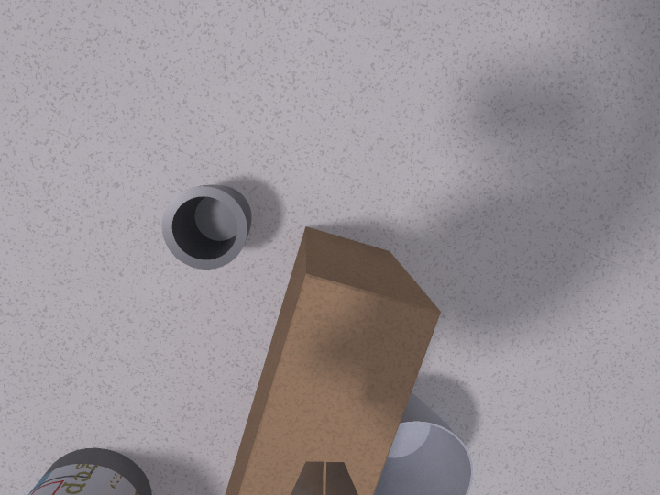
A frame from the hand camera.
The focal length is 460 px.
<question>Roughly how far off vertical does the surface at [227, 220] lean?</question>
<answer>90 deg</answer>
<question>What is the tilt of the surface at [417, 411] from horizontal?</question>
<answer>80 deg</answer>
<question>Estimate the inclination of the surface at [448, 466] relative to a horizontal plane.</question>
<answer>79 deg</answer>
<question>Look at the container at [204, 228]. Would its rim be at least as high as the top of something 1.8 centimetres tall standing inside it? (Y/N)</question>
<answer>Y</answer>
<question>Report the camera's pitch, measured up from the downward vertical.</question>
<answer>12 deg</answer>
